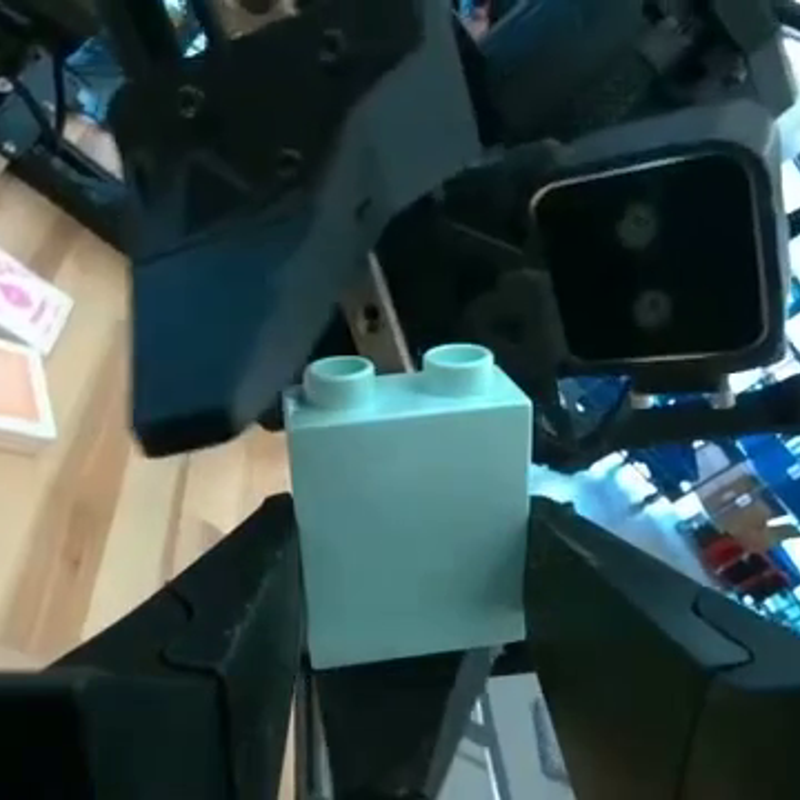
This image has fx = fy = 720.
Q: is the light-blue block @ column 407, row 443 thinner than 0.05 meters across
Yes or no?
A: yes
